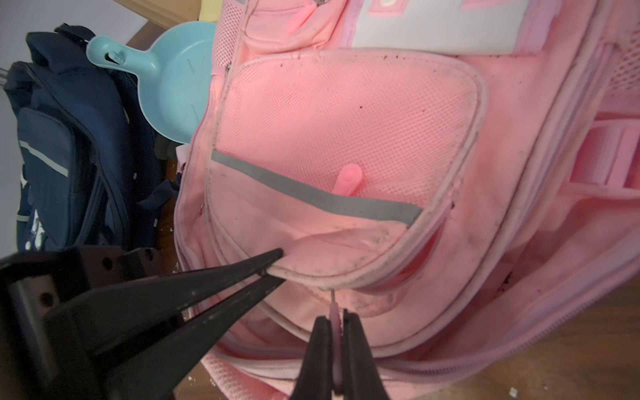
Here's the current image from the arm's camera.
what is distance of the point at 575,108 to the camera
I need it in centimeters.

Maybe 10.5 centimeters.

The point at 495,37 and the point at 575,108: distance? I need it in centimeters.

About 5.0 centimeters, straight-line.

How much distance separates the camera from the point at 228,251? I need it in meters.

It's about 0.182 meters away.

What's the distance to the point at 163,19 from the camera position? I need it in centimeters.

Around 35.2 centimeters.

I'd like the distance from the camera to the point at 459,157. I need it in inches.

Maybe 4.5 inches.

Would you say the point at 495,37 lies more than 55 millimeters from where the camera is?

yep

